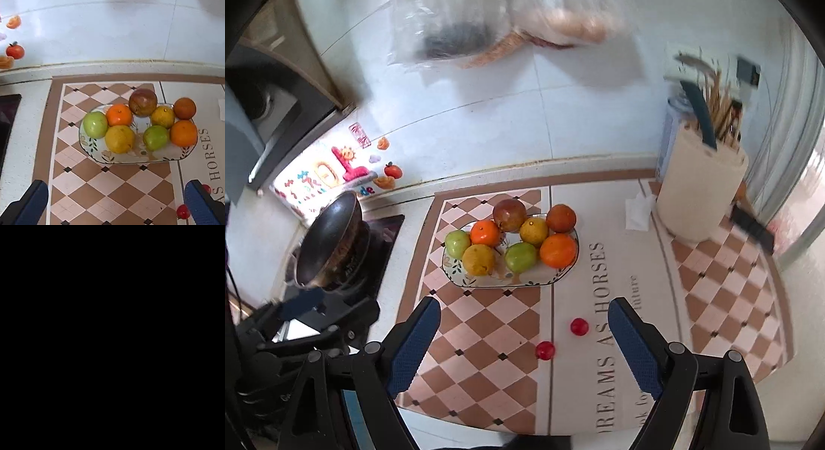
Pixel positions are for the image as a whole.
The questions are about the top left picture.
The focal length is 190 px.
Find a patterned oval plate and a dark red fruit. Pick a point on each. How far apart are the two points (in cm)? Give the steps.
Patterned oval plate: pixel (163, 157), depth ≈ 41.1 cm
Dark red fruit: pixel (143, 102), depth ≈ 42.0 cm
Offset across the image ≈ 13.1 cm
Depth offset = 42.0 - 41.1 = 0.9 cm
Straight-line distance = sqrt(offset across the image^2 + depth offset^2) = sqrt(13.1^2 + 0.9^2) = 13.1 cm
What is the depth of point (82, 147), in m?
0.410
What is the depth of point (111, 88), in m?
0.548
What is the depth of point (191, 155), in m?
0.434
